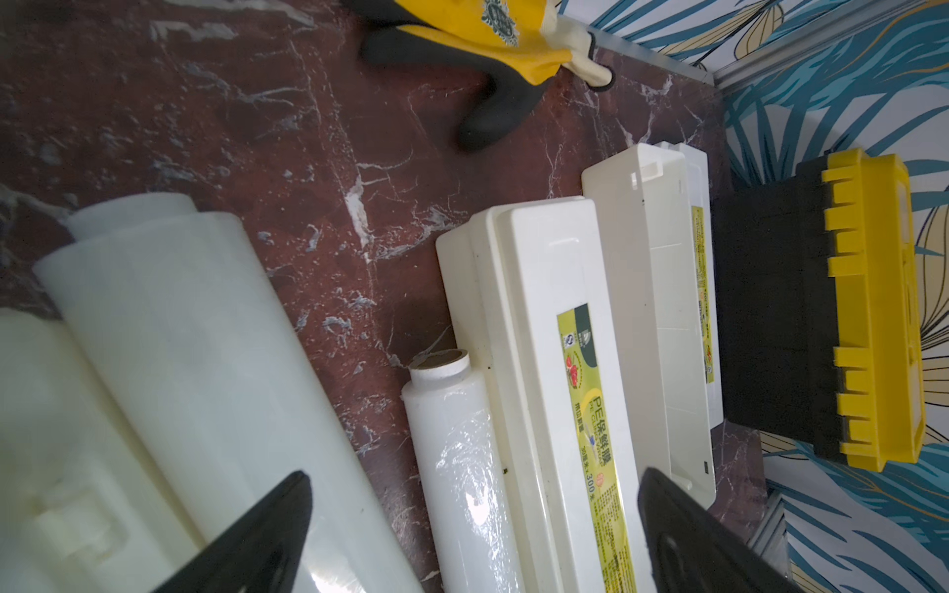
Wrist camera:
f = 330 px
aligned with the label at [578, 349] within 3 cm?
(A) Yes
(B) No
B
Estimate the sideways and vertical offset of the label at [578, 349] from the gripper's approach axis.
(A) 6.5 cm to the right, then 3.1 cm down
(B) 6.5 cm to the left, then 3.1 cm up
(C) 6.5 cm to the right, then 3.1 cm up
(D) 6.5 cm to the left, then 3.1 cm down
A
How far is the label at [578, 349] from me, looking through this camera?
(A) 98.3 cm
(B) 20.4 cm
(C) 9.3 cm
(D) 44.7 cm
B
